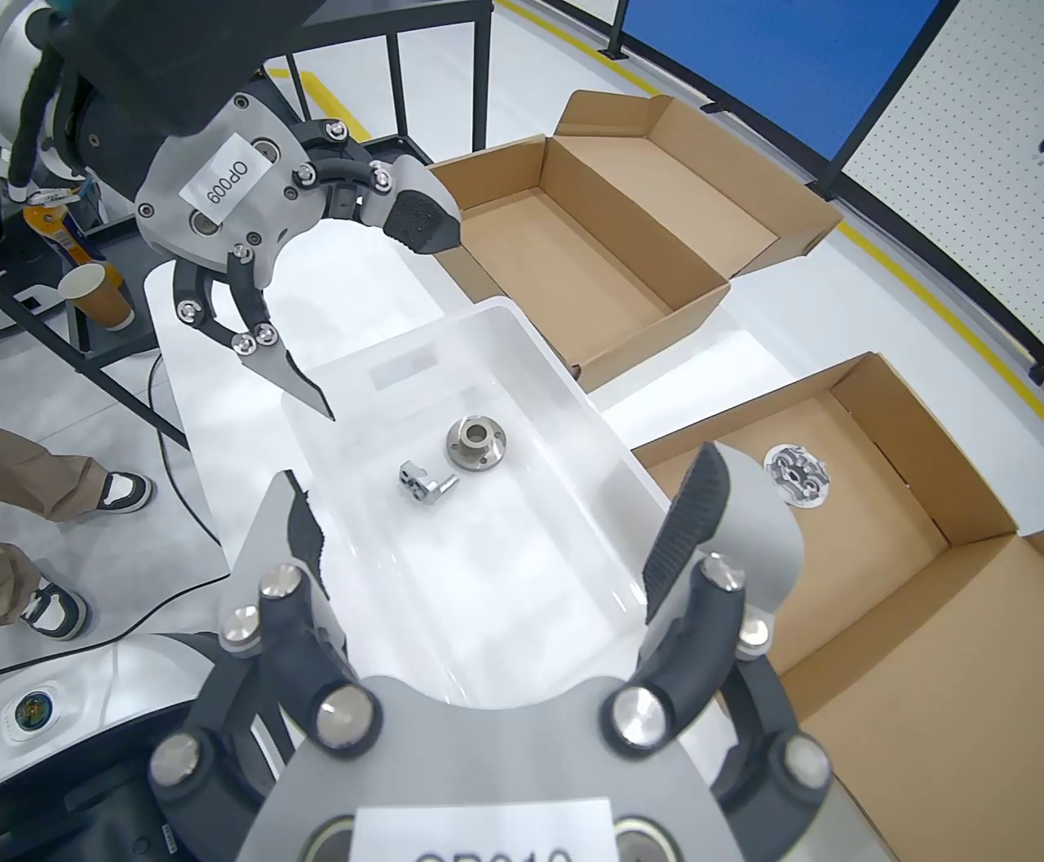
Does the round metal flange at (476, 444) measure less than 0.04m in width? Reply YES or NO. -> NO
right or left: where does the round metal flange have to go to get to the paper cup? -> left
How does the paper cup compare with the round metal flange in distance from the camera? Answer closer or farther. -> farther
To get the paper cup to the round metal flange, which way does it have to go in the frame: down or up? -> down
